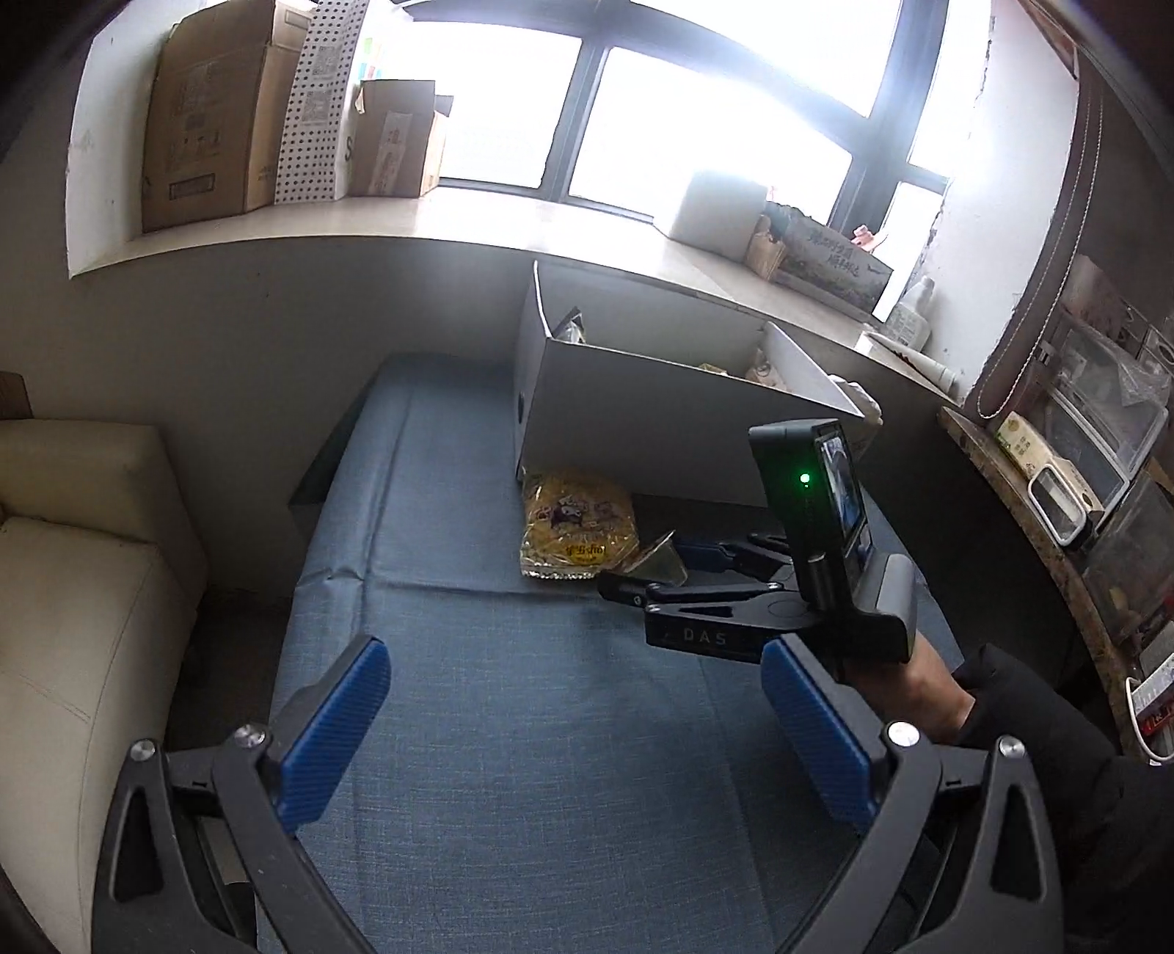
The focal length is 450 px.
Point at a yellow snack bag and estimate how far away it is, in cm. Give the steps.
Location: (580, 521)
Edge pixels: (526, 525), (636, 529)
Span in pixels = sqrt((636 - 526)^2 + (529 - 525)^2) = 110 px
Physical span: about 7.4 cm
Distance = focal length * physical span / span in pixels = 450 * 7.4 / 110 = 30.3 cm
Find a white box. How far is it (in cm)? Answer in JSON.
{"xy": [625, 405], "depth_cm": 30.5}
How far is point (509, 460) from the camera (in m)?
0.361
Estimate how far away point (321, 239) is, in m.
0.342
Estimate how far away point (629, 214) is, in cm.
83.6
